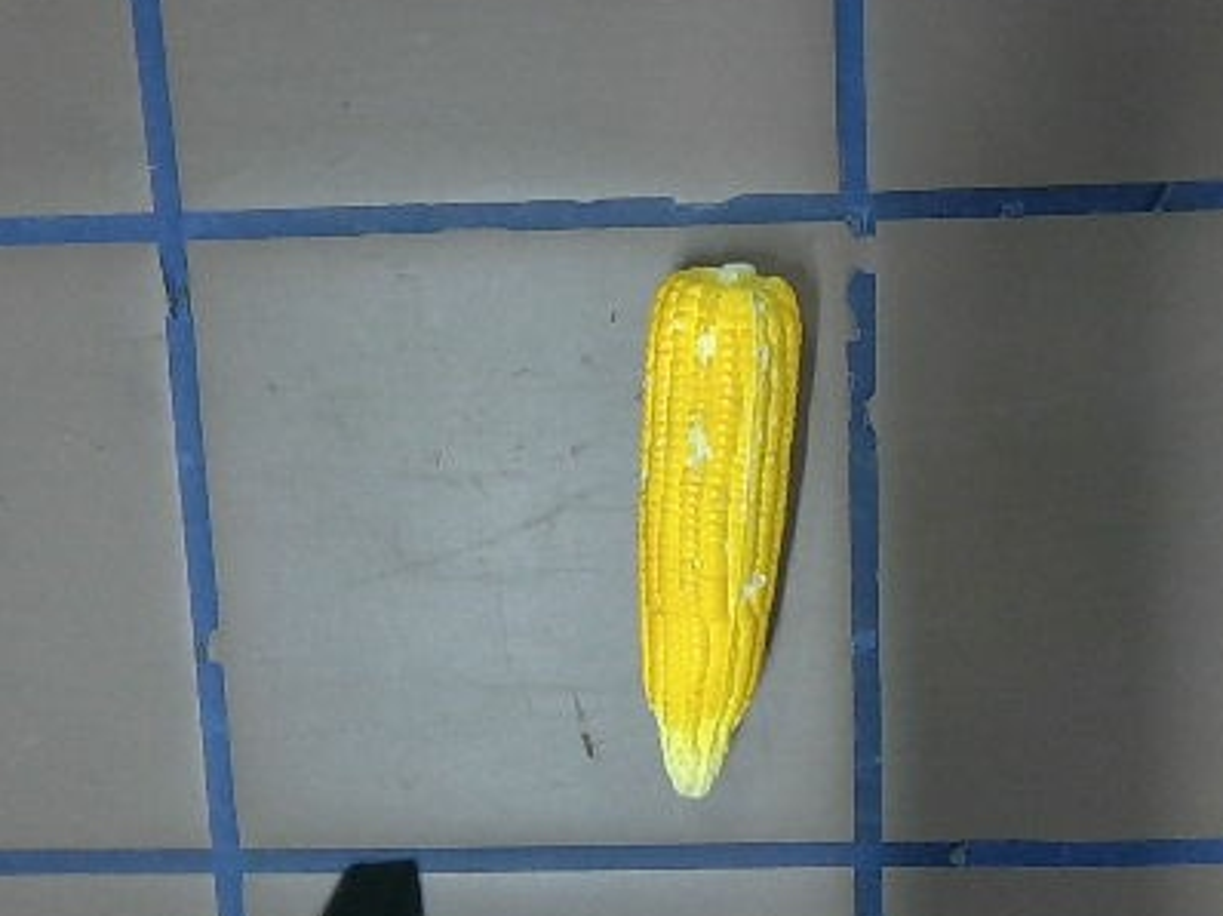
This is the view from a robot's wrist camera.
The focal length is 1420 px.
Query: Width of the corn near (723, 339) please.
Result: 0.046 m
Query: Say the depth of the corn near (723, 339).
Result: 0.443 m
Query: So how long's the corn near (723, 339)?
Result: 0.182 m
